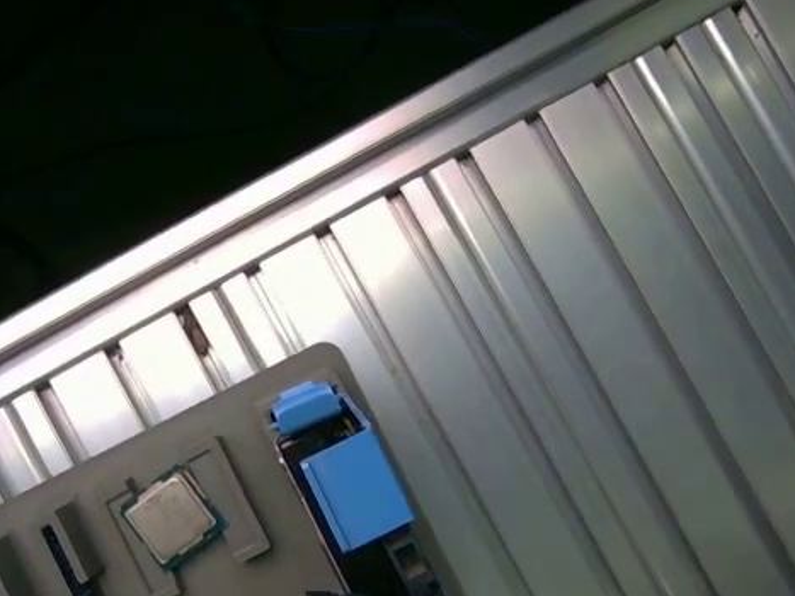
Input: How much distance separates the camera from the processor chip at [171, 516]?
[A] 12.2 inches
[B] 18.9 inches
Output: [A] 12.2 inches
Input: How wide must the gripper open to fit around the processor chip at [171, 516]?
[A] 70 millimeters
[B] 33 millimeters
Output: [B] 33 millimeters
